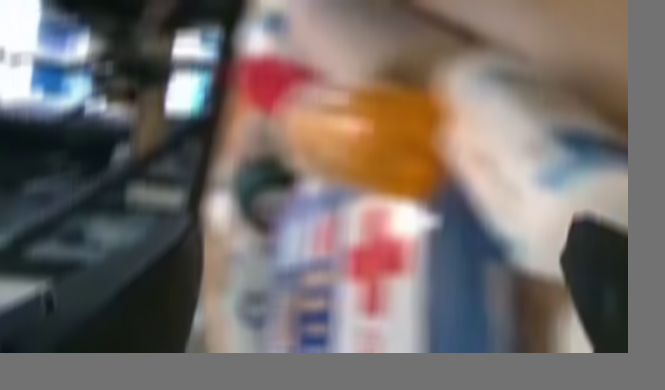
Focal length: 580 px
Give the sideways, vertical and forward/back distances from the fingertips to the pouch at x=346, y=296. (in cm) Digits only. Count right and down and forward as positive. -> [-1.0, 8.5, 10.9]
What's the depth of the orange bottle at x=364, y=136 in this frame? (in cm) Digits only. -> 21.1
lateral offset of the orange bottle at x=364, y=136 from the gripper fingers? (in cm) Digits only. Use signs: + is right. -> -0.4
